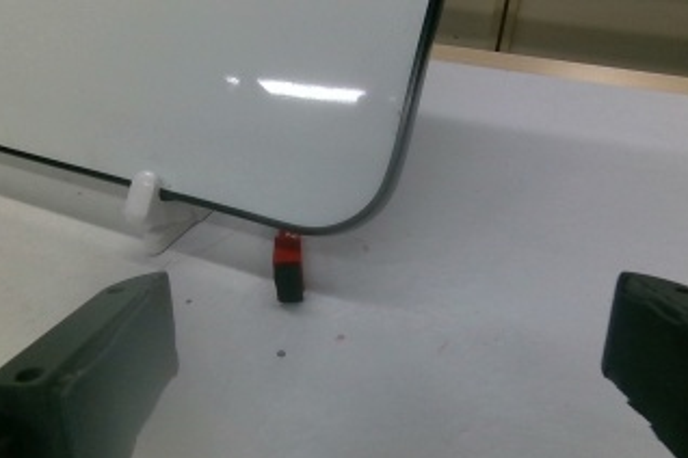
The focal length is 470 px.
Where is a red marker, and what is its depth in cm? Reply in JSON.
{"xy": [288, 264], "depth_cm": 17.6}
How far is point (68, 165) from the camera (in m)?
0.210
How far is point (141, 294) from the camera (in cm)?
7.8
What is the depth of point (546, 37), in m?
1.069
